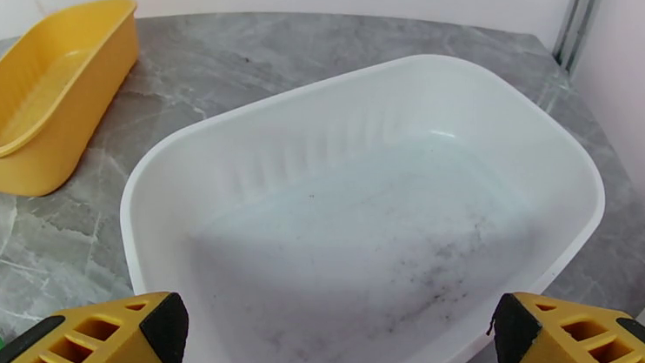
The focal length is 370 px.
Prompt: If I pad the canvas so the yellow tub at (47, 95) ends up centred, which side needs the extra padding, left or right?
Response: left

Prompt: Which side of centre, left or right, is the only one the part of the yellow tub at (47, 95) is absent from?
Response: right

